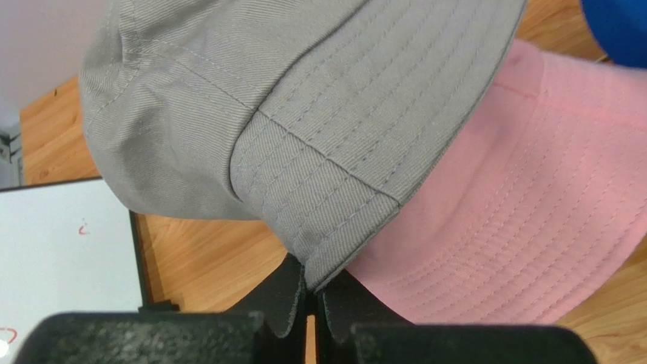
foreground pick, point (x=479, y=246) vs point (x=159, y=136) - Point (x=159, y=136)
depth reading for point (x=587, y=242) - 0.16 metres
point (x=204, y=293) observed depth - 0.41 metres
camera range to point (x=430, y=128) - 0.11 metres
